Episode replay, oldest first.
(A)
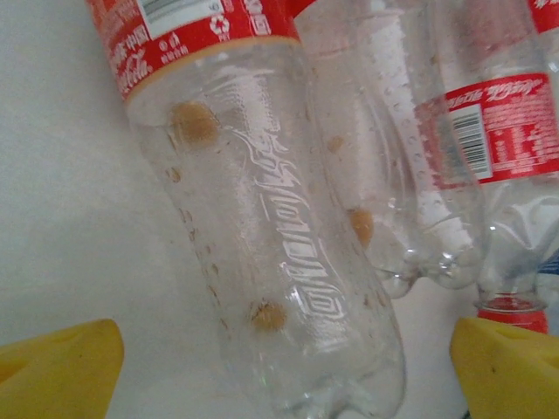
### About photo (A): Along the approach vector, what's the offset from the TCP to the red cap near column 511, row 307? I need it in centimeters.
6.2

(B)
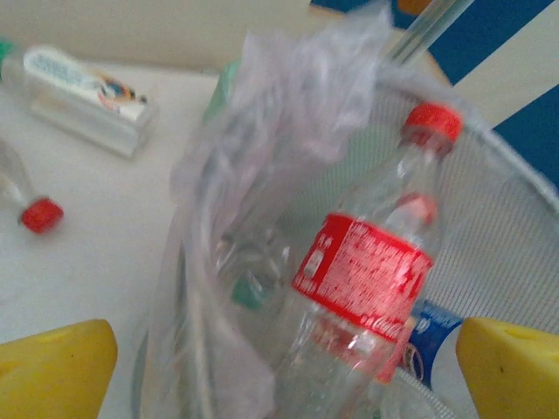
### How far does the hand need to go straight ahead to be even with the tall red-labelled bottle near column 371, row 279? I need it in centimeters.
6.1

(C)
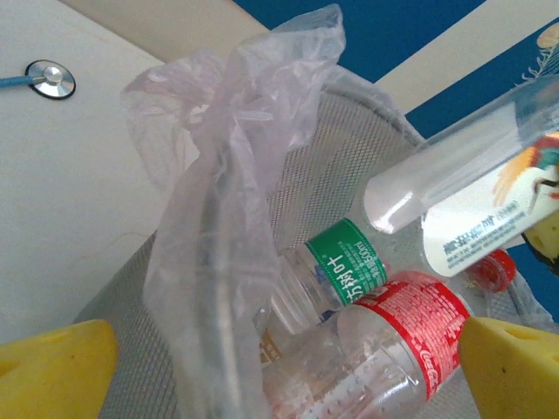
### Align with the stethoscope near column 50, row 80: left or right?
left

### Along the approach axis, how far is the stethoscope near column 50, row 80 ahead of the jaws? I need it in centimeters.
31.7

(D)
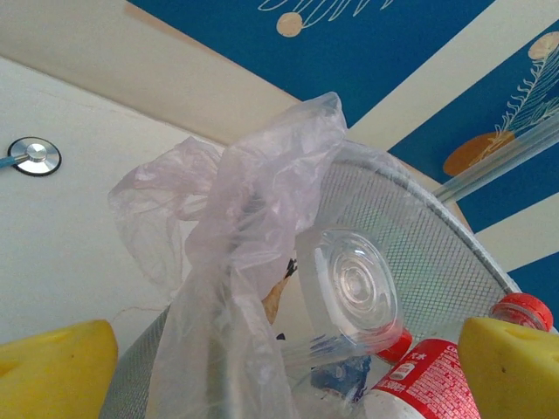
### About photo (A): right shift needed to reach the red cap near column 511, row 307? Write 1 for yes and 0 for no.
1

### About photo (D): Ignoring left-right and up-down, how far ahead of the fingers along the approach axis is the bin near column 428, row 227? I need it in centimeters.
14.3

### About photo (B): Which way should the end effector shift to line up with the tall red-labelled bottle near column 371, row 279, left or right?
right

